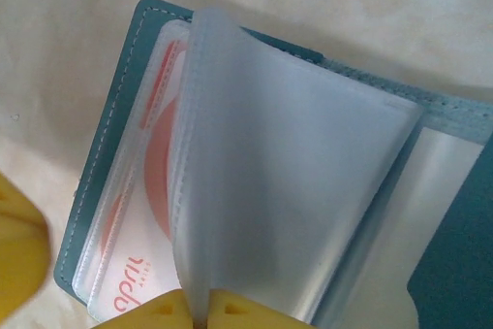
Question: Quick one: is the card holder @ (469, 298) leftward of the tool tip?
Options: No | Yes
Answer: No

